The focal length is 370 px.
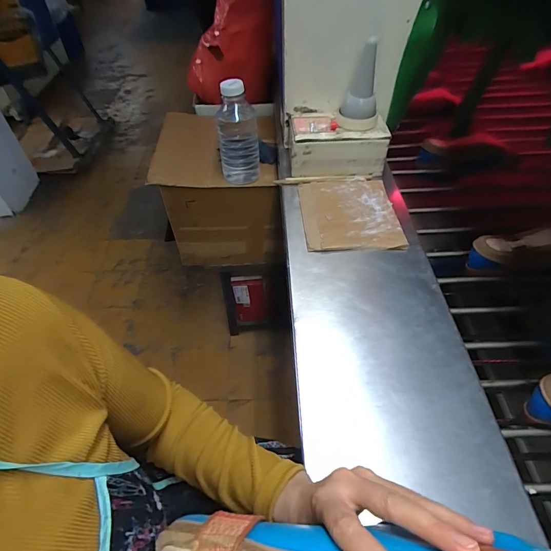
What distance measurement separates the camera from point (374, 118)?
2.421ft

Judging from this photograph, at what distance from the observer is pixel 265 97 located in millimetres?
1119

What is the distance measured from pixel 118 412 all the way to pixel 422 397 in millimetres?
353

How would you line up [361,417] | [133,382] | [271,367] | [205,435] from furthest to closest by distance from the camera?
[271,367]
[361,417]
[205,435]
[133,382]

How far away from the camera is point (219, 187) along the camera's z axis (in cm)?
90.7

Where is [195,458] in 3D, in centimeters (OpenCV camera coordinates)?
(-7.8, 17.8, 35.6)

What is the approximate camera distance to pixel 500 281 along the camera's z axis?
0.626 meters

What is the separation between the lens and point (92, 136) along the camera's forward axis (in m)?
2.423

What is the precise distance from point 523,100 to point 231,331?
4.094ft

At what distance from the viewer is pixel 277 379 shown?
51.13 inches

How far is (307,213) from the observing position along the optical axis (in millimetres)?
705

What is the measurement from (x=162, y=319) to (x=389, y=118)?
3.715ft

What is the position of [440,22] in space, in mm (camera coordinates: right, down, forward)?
(302, -463, 668)

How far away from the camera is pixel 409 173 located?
871 mm

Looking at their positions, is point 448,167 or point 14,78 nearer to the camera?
point 448,167

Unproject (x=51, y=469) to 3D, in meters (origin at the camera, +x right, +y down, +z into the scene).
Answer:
(-0.123, 0.107, 0.201)

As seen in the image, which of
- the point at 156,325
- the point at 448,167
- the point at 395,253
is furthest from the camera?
the point at 156,325

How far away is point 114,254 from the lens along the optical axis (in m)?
1.768

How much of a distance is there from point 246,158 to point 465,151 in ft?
1.690

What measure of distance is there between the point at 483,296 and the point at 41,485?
0.647 meters

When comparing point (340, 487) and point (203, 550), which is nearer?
point (203, 550)

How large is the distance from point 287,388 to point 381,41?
1031 millimetres

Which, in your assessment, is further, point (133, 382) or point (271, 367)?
point (271, 367)
